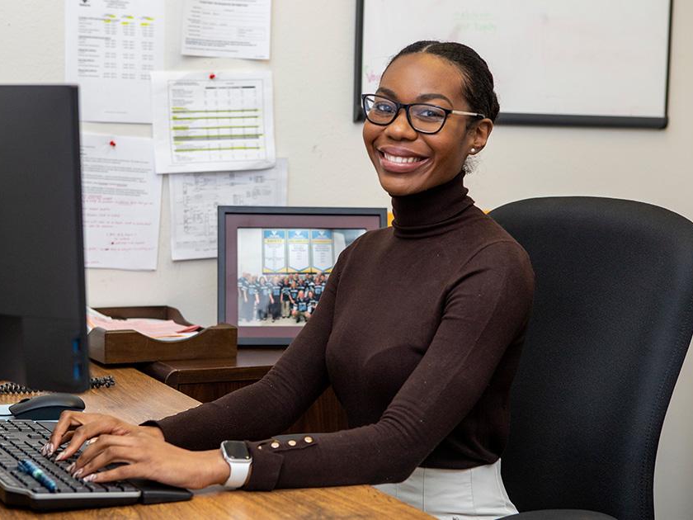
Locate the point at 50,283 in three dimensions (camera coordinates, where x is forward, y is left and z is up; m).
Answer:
(0.97, 0.29, -0.02)

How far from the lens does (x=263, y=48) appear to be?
2288 mm

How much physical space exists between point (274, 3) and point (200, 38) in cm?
20

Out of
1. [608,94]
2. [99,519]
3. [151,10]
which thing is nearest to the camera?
[99,519]

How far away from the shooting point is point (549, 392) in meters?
1.46

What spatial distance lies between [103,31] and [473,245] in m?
1.11

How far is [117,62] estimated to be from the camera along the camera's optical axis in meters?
2.15

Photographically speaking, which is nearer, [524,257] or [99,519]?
[99,519]

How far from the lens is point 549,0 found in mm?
2531

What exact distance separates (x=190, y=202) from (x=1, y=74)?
481mm

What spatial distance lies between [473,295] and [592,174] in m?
1.45

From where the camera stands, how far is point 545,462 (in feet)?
4.74

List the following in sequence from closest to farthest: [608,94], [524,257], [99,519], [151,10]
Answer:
[99,519] → [524,257] → [151,10] → [608,94]

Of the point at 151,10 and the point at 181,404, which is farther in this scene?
the point at 151,10

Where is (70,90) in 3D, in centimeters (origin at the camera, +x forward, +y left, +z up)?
(93, 26, 16)

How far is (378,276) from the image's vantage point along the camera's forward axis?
1.50 metres

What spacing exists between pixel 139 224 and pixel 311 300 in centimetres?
42

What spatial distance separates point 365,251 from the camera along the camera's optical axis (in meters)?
1.59

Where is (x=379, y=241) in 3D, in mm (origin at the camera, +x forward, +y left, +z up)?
(1581, -53, 29)

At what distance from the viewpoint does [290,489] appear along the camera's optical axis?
3.64 ft

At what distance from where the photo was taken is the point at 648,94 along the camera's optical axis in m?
2.65

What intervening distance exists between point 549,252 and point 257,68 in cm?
102

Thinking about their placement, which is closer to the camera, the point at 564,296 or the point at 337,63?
the point at 564,296
